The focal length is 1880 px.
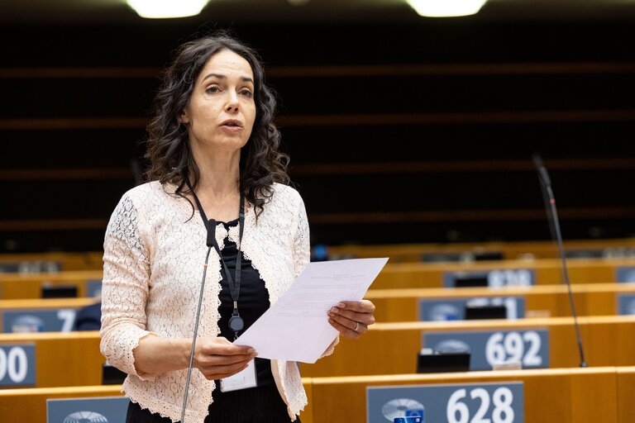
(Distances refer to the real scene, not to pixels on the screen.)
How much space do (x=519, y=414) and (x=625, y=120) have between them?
1687 cm

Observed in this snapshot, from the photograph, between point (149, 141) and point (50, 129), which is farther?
point (50, 129)

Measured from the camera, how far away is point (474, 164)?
2234 cm

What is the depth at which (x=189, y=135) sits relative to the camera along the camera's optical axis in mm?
4023

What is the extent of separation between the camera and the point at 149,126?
4.24 m

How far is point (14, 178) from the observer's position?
2158cm

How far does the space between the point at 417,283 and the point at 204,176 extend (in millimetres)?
10368

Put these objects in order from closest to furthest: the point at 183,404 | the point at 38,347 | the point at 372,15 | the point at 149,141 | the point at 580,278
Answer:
the point at 183,404 < the point at 149,141 < the point at 38,347 < the point at 580,278 < the point at 372,15

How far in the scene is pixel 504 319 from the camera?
998 cm

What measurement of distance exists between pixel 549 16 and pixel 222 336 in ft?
58.3

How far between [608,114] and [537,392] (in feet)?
54.8

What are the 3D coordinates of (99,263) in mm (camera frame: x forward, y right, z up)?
(18641, -2157, -512)

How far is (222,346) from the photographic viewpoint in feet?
11.2

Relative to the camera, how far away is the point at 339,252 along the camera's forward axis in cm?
1930

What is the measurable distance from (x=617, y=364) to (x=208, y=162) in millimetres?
5386

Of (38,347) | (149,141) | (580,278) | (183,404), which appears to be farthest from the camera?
(580,278)

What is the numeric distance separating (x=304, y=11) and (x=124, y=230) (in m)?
16.4

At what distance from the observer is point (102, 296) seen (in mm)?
3686

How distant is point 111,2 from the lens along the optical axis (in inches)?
711

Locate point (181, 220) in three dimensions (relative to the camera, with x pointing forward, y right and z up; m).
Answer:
(3.81, -0.28, -0.02)

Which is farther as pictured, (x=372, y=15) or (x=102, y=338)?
(x=372, y=15)

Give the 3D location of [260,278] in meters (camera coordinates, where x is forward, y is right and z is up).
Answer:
(3.78, -0.11, -0.14)

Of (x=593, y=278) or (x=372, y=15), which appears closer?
(x=593, y=278)
